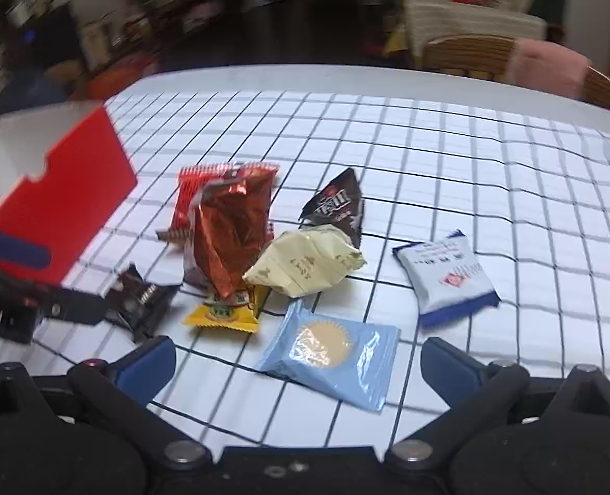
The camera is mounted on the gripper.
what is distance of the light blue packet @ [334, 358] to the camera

Roughly 9.3 inches from the viewpoint.

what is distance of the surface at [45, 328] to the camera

Roughly 11.4 inches from the viewpoint.

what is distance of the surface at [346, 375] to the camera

Roughly 9.1 inches from the viewpoint.

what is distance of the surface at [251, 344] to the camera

Roughly 10.5 inches from the viewpoint.

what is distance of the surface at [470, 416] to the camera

Roughly 2.6 inches from the viewpoint.

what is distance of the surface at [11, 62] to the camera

Roughly 64.5 inches from the viewpoint.

